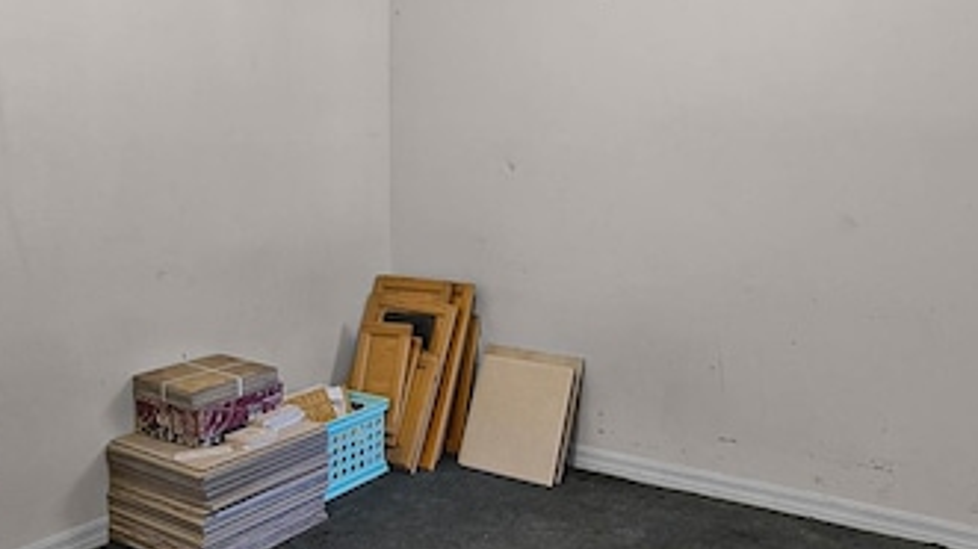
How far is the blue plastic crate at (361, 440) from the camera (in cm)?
317.2
